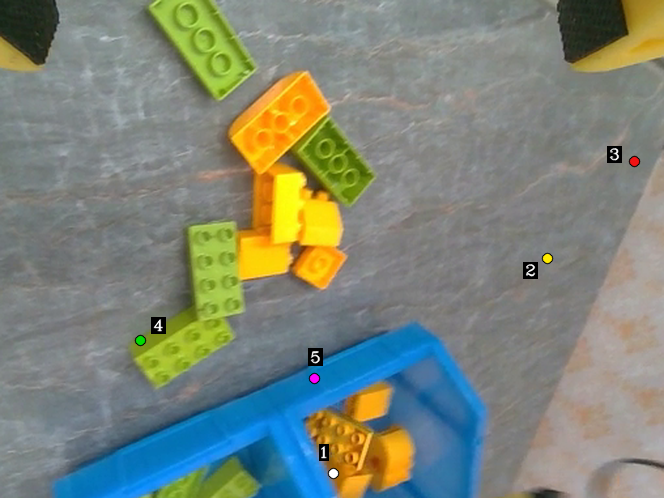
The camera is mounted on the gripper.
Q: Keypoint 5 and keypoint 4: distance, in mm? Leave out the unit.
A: 136
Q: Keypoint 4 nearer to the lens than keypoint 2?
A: Yes
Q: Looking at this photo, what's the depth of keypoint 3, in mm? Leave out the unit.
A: 611
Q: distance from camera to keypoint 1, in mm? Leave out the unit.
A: 480
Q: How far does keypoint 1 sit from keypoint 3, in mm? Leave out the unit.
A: 491
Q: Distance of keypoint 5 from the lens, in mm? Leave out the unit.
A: 402
